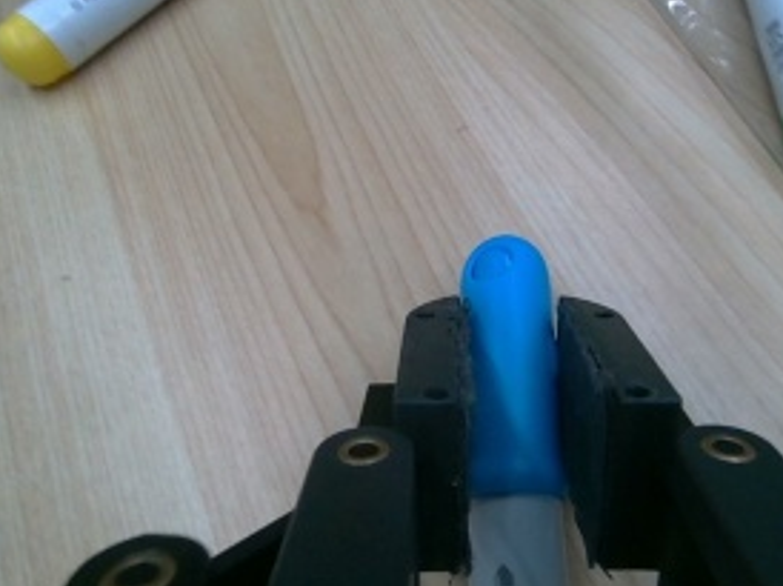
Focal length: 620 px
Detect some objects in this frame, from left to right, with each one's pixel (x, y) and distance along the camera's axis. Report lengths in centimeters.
black plastic part: [432, 387], 8.6 cm
black plastic part: [621, 418], 8.4 cm

